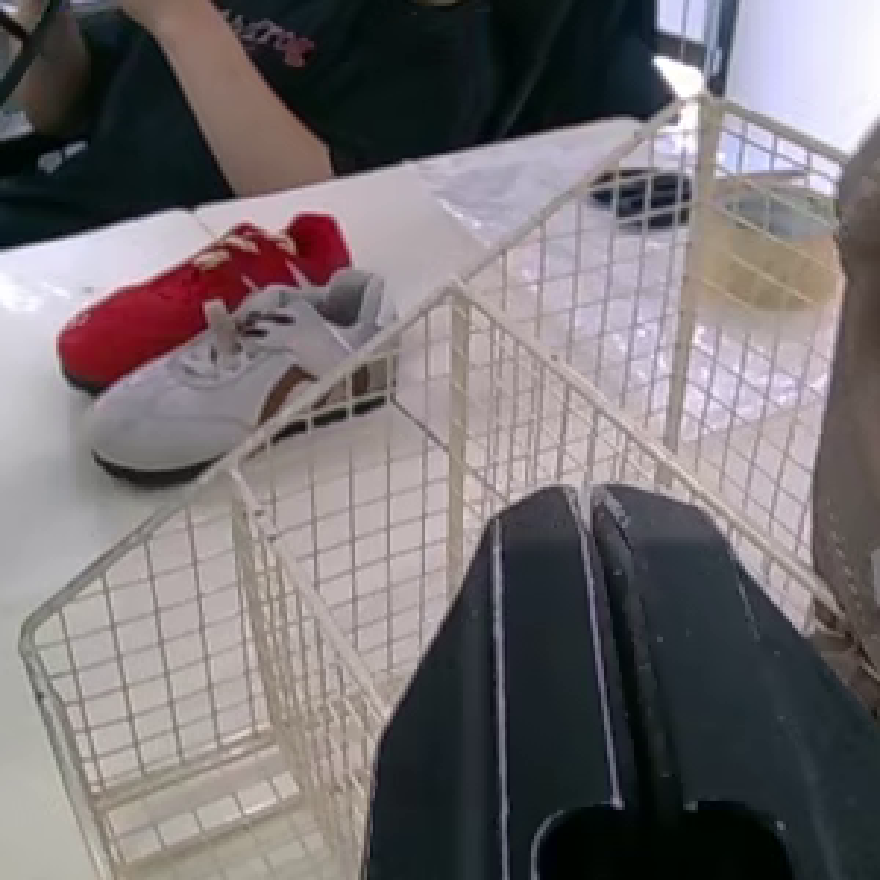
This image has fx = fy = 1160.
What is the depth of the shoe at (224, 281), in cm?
61.0
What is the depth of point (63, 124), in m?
1.196
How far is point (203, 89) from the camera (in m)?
0.941
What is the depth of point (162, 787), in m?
0.398
